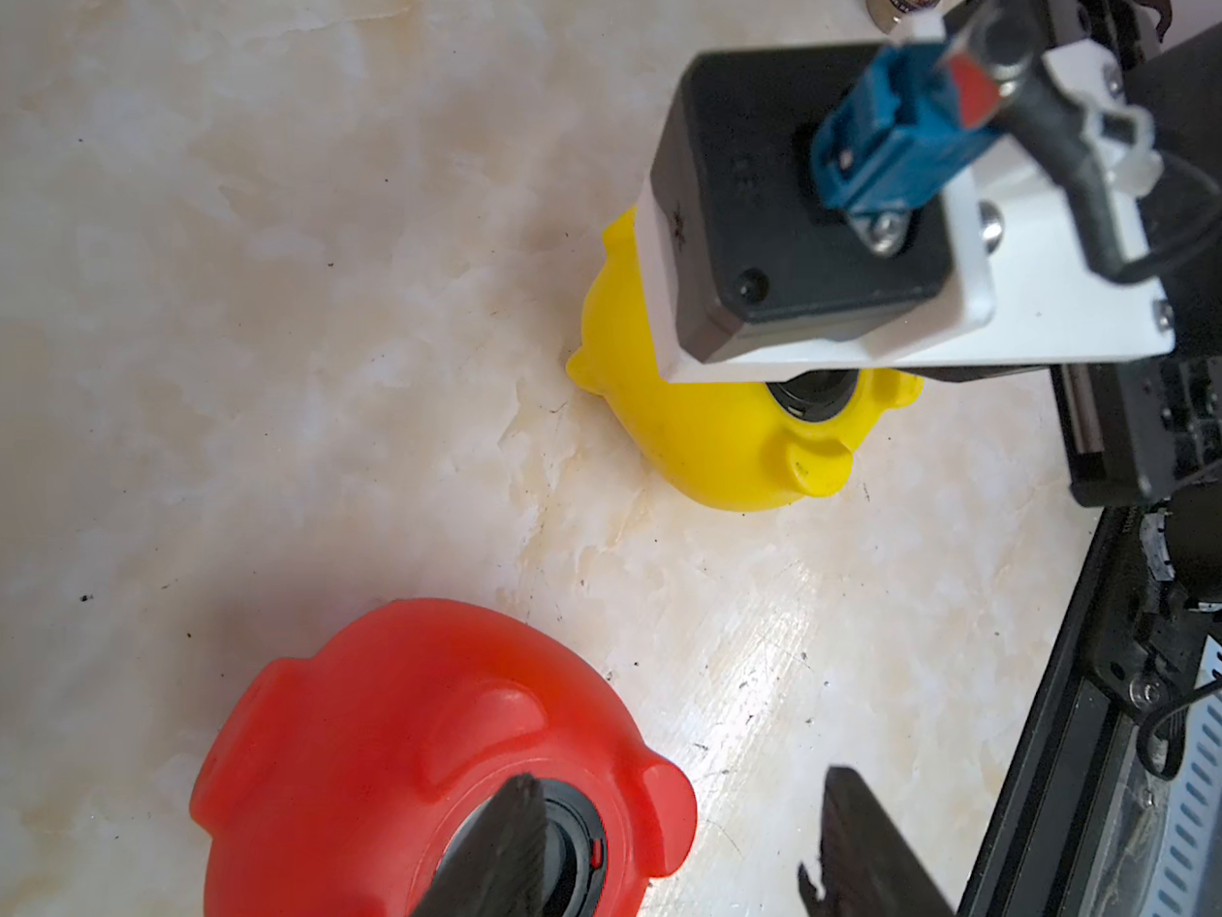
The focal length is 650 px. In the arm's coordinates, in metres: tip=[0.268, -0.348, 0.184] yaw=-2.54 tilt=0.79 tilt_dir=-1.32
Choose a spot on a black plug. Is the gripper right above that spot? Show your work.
Black plug: at (581, 853)
Spot straight below the gripper: (573, 737)
Gap right in the image ≈ 0.004 m
Gap up in the image ≈ -0.027 m
Image right, in the arm's axes = (cos(yaw), sin(yaw)) = (cos(-2.54), sin(-2.54)) = (-0.824, -0.566)
Image up, in the arm's axes = (-sin(yaw), cos(yaw)) = (0.566, -0.824)
Move = gap right × image right + gap up × image up = 0.004 × (-0.824, -0.566) + (-0.027) × (0.566, -0.824) = (-0.019, 0.020) m
Goal = tip + move = (0.268, -0.348) + (-0.019, 0.020) = (0.249, -0.328) m
Distance to move = √((-0.019)² + 0.020²) = 0.028 m
Lined up (within 0.02 m)? 0.028 ≥ 0.02, so no
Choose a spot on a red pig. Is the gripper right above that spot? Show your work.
Red pig: at (383, 793)
Spot straight below the gripper: (573, 737)
Gap right in the image ≈ -0.043 m
Gap up in the image ≈ -0.008 m
Image right, in the arm's axes = (cos(yaw), sin(yaw)) = (cos(-2.54), sin(-2.54)) = (-0.824, -0.566)
Image up, in the arm's axes = (-sin(yaw), cos(yaw)) = (0.566, -0.824)
Move = gap right × image right + gap up × image up = -0.043 × (-0.824, -0.566) + (-0.008) × (0.566, -0.824) = (0.031, 0.031) m
Goal = tip + move = (0.268, -0.348) + (0.031, 0.031) = (0.299, -0.317) m
Distance to move = √(0.031² + 0.031²) = 0.044 m
Lined up (within 0.02 m)? 0.044 ≥ 0.02, so no
